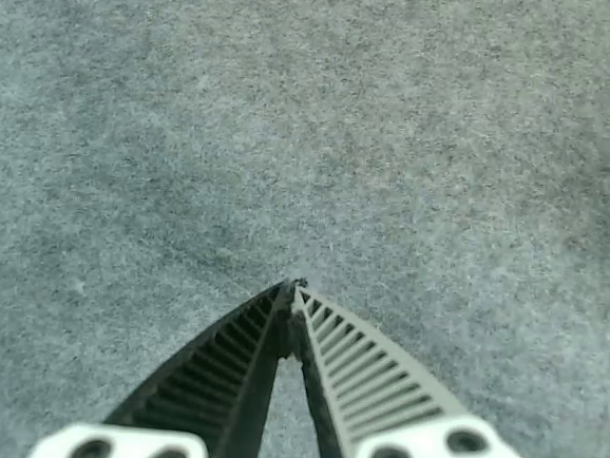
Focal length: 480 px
Q: How far does the surface at x=23, y=339 lie from the point of view of this shot? Tell me briefly.
A: Roughly 18.4 centimetres from the viewpoint.
Q: is the camera less than 10 centimetres away from the surface at x=309, y=22
Answer yes or no.
A: no
Q: Compute the depth of the surface at x=311, y=288 in camera coordinates. Tell me briefly.
A: Looks like 19.7 centimetres.
Q: Depth estimate for the surface at x=121, y=303, please. Tell me briefly.
A: Estimated at 19.1 centimetres.
Q: Compare the depth of the surface at x=24, y=271 and the surface at x=97, y=99. Which is farther? Tell me briefly.
A: Probably the surface at x=97, y=99.
Q: Depth of the surface at x=399, y=206 from the viewer? Tell me briefly.
A: Looks like 21.3 centimetres.
